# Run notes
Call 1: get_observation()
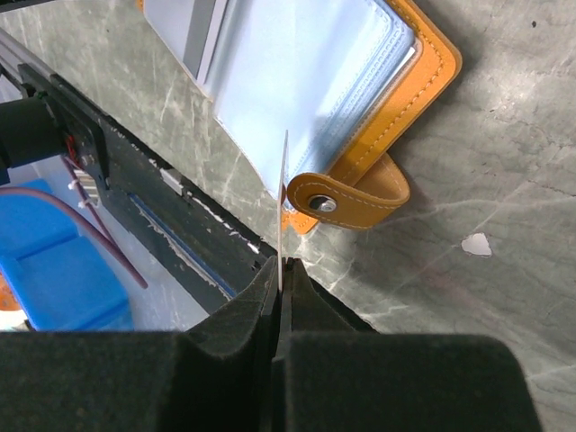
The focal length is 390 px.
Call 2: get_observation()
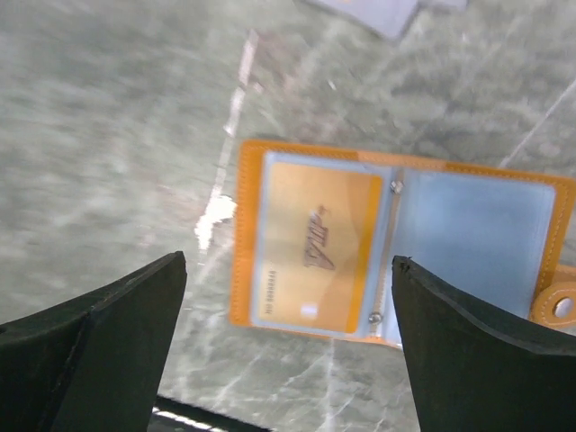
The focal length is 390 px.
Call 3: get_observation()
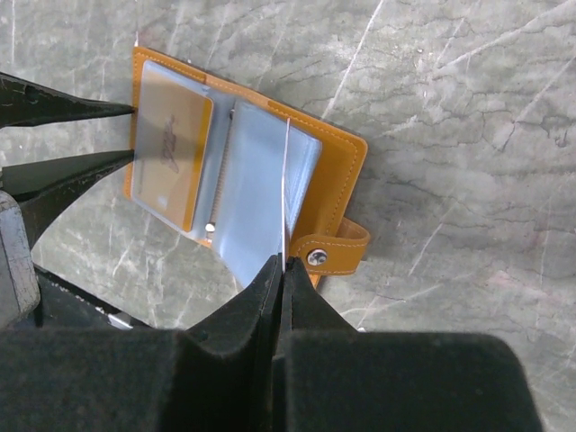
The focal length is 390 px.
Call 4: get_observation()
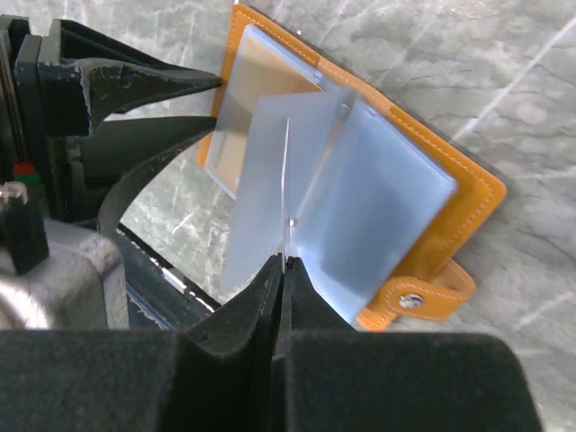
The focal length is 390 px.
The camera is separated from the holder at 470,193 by 15.8 cm.
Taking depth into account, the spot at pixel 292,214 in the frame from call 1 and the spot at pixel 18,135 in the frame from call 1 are 33.6 cm apart.
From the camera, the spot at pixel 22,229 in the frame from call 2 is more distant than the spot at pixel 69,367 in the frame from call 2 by 15.2 cm.
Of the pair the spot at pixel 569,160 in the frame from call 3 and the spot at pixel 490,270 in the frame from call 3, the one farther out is the spot at pixel 490,270 in the frame from call 3.
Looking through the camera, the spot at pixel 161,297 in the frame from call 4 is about 36.1 cm away.
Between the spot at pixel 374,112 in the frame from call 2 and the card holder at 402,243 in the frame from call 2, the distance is 6.6 cm.
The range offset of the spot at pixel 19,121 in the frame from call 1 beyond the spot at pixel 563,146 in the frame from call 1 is 28.3 cm.
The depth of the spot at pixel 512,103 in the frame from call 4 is 14.2 cm.
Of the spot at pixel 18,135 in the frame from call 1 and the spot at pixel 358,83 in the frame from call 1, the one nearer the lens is the spot at pixel 358,83 in the frame from call 1.
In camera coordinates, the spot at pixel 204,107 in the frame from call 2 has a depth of 19.9 cm.
